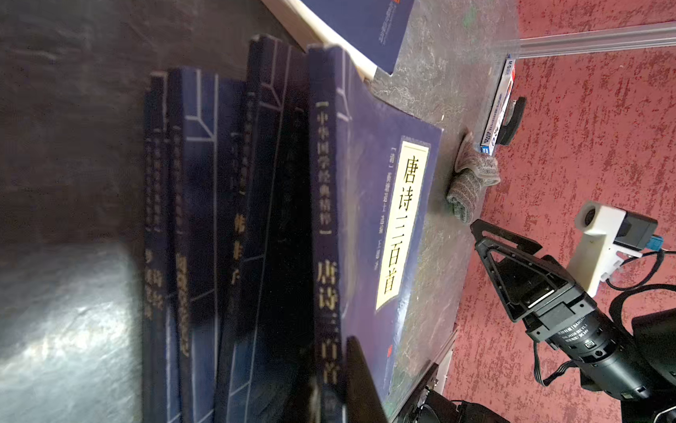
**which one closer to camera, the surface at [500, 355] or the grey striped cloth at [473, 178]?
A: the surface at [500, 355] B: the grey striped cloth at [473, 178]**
B

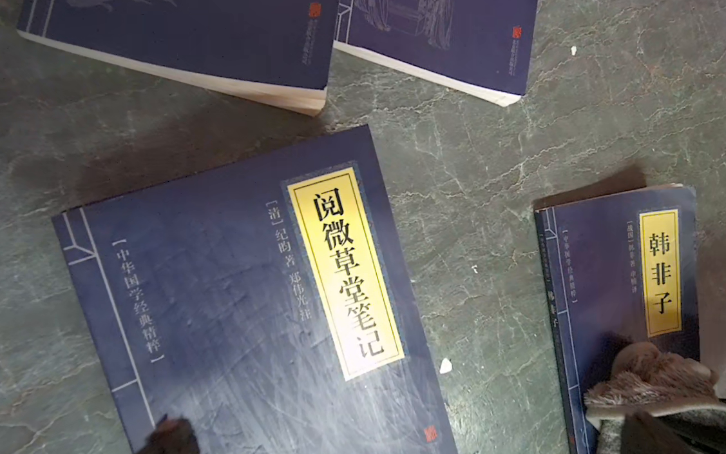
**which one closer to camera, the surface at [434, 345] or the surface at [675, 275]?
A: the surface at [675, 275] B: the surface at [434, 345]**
B

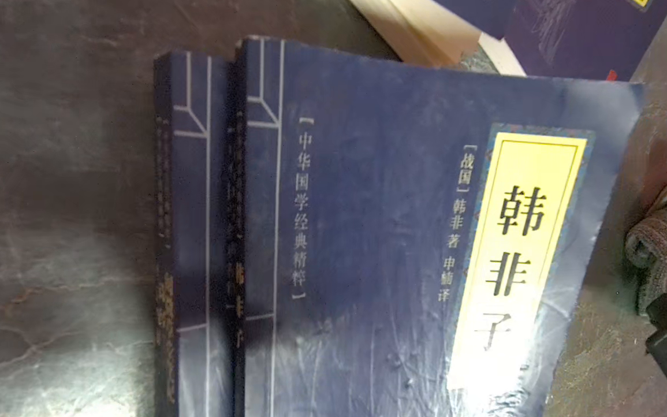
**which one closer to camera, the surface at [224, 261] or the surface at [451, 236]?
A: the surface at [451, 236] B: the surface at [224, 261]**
B

